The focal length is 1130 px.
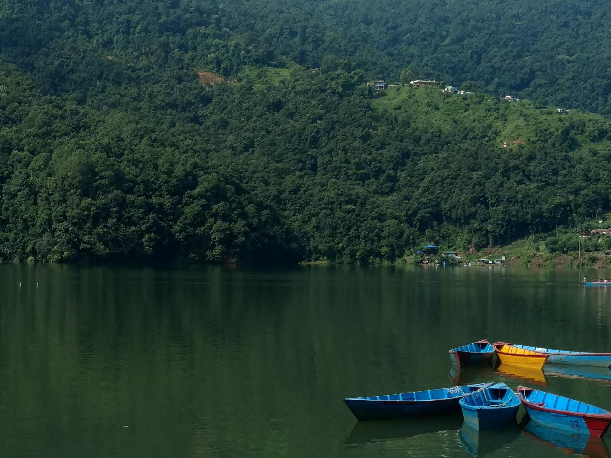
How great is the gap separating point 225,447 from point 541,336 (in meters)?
27.5

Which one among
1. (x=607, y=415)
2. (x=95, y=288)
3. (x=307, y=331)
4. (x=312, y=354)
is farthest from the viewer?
(x=95, y=288)

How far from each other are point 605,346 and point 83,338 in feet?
64.5

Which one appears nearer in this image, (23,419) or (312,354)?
(23,419)

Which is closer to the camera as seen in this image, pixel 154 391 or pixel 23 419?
pixel 23 419

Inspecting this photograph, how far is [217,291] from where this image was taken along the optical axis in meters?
72.5

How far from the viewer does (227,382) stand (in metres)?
30.4

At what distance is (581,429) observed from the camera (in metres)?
23.1

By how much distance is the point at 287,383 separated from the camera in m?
30.8

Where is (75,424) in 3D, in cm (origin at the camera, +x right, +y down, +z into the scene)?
(-485, 412, 2342)

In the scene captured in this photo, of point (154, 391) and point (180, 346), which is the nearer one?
point (154, 391)

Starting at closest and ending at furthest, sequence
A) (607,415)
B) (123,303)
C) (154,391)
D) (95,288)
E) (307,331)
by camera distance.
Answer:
(607,415), (154,391), (307,331), (123,303), (95,288)

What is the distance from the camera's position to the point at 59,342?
38.8 metres

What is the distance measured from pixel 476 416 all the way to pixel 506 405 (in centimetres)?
103

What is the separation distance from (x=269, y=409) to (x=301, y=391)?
10.4 ft

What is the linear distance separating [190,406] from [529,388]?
947 centimetres

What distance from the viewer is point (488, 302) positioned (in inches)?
2673

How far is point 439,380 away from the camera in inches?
1296

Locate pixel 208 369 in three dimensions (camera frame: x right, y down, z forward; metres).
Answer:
(-2.85, 4.13, 32.85)

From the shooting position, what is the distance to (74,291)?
6896 centimetres

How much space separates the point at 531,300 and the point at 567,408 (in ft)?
160

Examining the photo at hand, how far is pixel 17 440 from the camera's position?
70.4ft

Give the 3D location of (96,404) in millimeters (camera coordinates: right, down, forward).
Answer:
(-4903, 4105, 26079)
